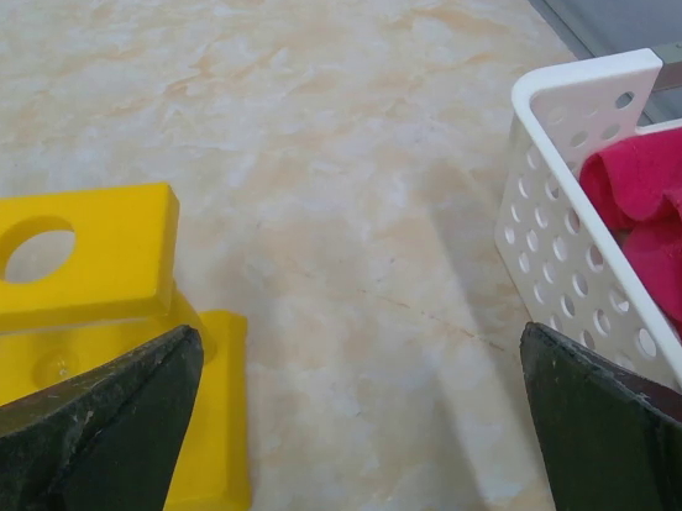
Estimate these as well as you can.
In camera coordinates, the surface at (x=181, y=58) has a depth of 34 centimetres.
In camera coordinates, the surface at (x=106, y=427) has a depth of 10 centimetres.
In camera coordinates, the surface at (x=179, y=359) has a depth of 13 centimetres.
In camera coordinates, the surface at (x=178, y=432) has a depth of 13 centimetres.
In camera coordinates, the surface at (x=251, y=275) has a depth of 25 centimetres.
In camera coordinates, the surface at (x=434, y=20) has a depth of 35 centimetres.
